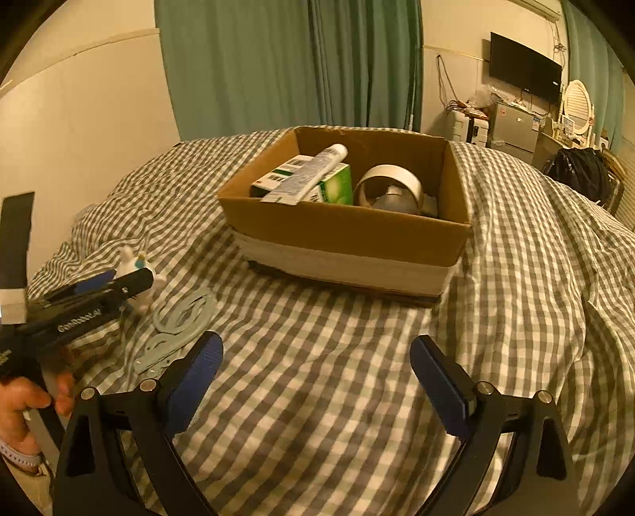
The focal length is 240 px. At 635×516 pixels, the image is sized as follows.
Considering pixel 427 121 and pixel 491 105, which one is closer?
pixel 491 105

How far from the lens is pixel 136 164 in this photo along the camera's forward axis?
547 millimetres

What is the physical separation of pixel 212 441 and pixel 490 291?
28.4 centimetres

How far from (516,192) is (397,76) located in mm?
1970

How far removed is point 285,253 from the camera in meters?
0.223

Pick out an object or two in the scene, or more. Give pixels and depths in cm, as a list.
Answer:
- green-and-white carton (333, 187): 23.5 cm
- white tube (305, 175): 19.5 cm
- cardboard box (345, 234): 18.2 cm

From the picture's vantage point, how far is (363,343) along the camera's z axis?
0.671 feet

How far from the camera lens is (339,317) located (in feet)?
0.745

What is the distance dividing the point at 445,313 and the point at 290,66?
6.013 feet

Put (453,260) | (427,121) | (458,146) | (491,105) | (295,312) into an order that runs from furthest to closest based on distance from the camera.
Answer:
(427,121) > (491,105) > (458,146) > (295,312) > (453,260)

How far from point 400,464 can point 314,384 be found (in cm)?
9.3

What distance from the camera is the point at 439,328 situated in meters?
0.203

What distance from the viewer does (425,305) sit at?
22.3 centimetres

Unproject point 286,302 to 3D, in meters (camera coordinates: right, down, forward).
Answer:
(-0.031, 0.037, 0.244)

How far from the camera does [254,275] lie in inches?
11.06

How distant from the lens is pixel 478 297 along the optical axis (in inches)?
8.03

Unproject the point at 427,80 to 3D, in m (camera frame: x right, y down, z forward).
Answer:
(0.900, -1.520, 1.424)

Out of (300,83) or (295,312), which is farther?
(300,83)
